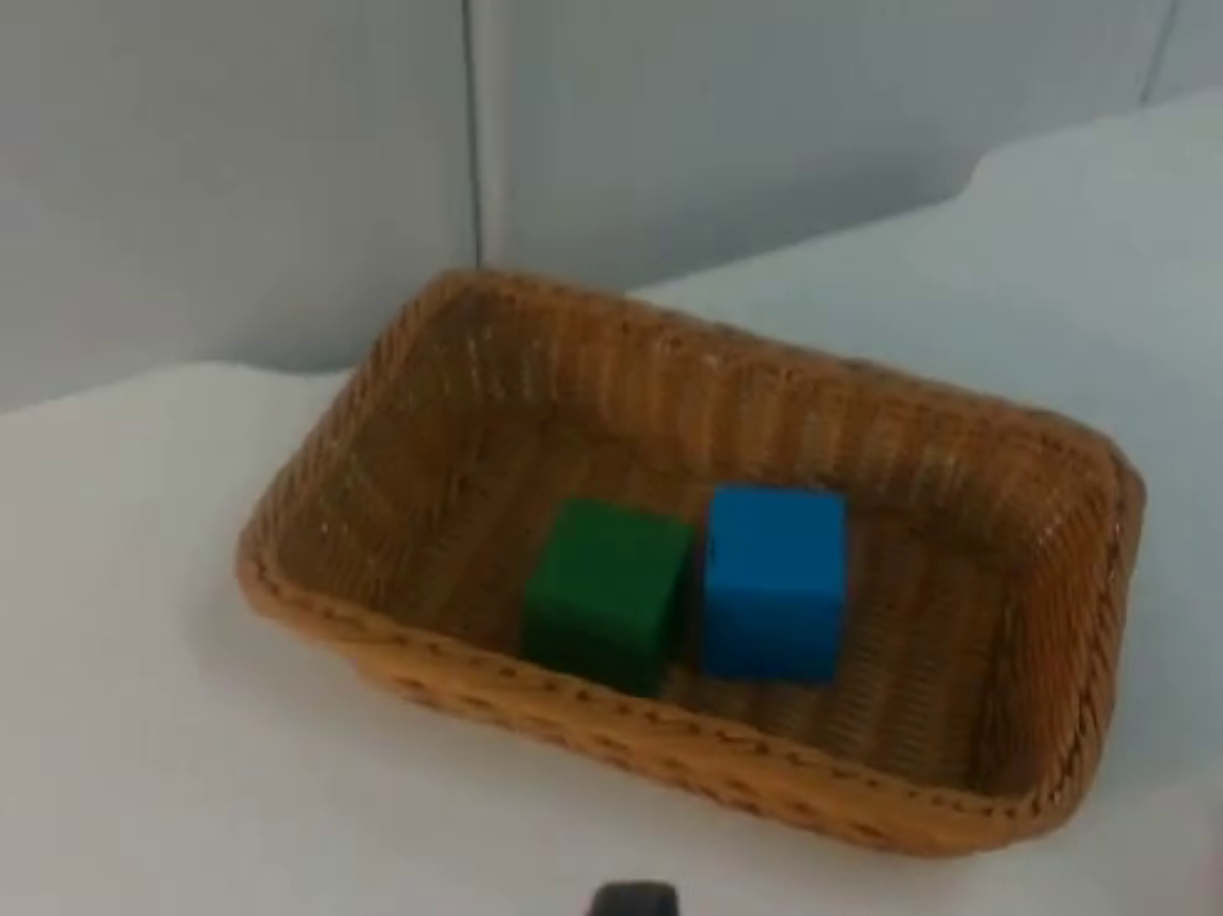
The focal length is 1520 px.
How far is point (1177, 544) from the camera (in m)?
0.64
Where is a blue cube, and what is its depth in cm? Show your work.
Location: (772, 579)
Edges: (768, 680), (780, 489)
Span in the image = √((780 − 768)² + (680 − 489)²) = 191 px
Actual span ≈ 7.0 cm
Depth = focal length × actual span ÷ span in the image = 1520 × 7.0 ÷ 191 = 55.7 cm
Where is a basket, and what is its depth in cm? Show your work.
Location: (1048, 664)
Edges: (298, 449), (1117, 672)
Span in the image = √((1117 − 298)² + (672 − 449)²) = 849 px
Actual span ≈ 29.4 cm
Depth = focal length × actual span ÷ span in the image = 1520 × 29.4 ÷ 849 = 52.6 cm
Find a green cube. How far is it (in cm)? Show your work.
Location: (609, 589)
Edges: (530, 579), (678, 611)
Span in the image = √((678 − 530)² + (611 − 579)²) = 151 px
Actual span ≈ 5.2 cm
Depth = focal length × actual span ÷ span in the image = 1520 × 5.2 ÷ 151 = 52.3 cm
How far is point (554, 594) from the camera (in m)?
0.51
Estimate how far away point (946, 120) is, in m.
0.78
